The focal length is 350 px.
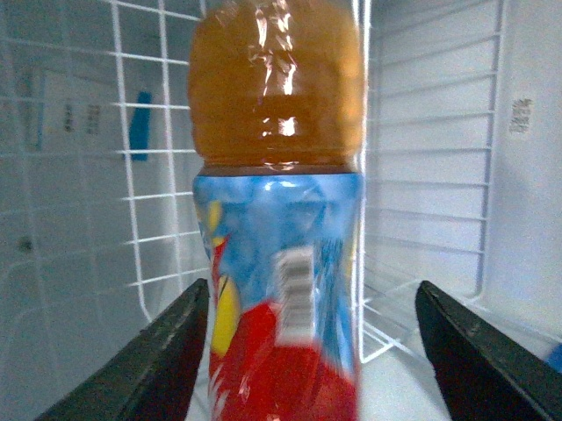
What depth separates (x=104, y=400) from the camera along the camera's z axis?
0.061 m

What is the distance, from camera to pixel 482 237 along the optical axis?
0.341 metres

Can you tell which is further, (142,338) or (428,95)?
(428,95)

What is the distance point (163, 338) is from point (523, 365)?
73mm

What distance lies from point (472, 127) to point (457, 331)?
0.315 m

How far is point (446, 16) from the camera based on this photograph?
344mm

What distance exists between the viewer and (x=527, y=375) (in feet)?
0.213

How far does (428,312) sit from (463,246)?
303 millimetres

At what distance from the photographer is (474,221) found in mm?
345

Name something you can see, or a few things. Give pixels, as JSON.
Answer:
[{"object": "drink", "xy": [277, 174]}, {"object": "wire basket", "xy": [439, 174]}]

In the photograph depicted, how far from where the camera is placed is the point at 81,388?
6.3 cm

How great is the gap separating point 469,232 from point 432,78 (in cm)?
16.5

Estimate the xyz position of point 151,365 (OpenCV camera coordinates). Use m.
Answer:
(-0.026, 0.030, 0.068)

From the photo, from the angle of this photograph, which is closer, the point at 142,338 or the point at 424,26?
the point at 142,338

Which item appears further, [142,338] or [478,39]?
[478,39]

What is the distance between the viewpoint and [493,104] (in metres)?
0.319

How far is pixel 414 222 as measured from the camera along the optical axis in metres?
0.397

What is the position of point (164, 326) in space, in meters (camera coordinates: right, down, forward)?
(-0.026, 0.025, 0.079)
